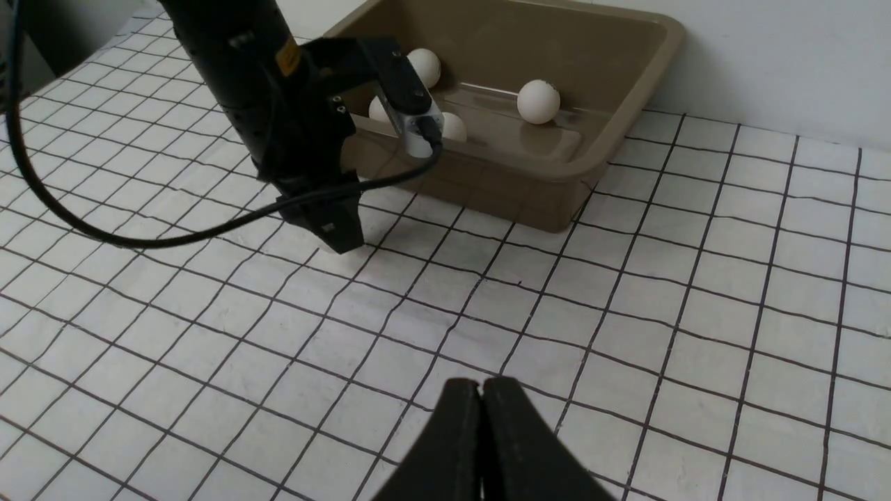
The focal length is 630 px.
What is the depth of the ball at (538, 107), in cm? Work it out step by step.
Actual size ≈ 4.0 cm
Endpoints: (538, 80), (538, 124)
Size in the image = 124 − 80 = 44 px
Depth = focal length × actual size / size in the image = 630 × 4.0 / 44 = 57.3 cm
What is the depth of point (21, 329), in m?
0.523
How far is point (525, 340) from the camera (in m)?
0.448
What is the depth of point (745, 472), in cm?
36.3
